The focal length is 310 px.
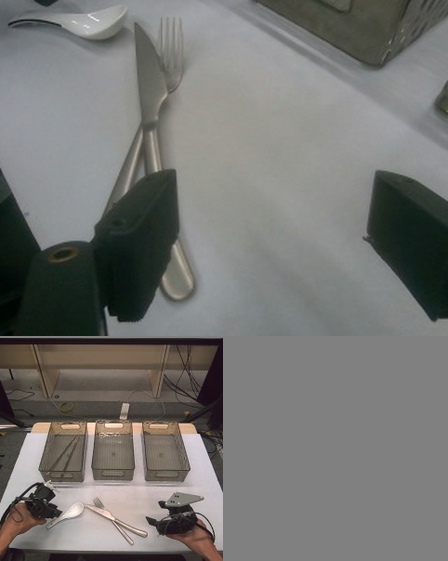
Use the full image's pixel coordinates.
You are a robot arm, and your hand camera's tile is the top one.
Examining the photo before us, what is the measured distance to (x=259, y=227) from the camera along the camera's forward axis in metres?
0.172

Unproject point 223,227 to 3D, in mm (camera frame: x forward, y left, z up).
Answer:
(175, 0, -34)

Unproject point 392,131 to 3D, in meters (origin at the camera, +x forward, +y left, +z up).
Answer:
(0.195, -0.113, 0.025)

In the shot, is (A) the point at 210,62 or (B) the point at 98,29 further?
(B) the point at 98,29

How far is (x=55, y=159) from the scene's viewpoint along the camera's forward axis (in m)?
0.216

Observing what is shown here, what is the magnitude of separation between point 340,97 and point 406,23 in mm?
65

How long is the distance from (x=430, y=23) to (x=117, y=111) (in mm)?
255

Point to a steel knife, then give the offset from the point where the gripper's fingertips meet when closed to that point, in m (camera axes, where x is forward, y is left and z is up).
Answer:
[148, 84], offset (0.119, 0.072, 0.068)

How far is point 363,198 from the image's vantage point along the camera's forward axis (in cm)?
17.3

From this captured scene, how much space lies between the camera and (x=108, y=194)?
0.196 m

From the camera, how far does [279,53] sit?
9.73 inches

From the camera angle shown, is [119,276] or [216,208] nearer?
[119,276]

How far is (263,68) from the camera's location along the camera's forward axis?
0.788 ft

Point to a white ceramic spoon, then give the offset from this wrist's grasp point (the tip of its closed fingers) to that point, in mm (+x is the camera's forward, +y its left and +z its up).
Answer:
(82, 21), offset (174, 146, 140)

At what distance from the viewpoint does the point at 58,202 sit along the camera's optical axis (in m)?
0.197

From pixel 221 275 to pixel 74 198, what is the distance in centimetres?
10.6

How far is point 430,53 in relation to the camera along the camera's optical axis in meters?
0.227

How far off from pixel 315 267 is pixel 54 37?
0.989ft

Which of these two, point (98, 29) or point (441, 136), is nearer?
point (441, 136)
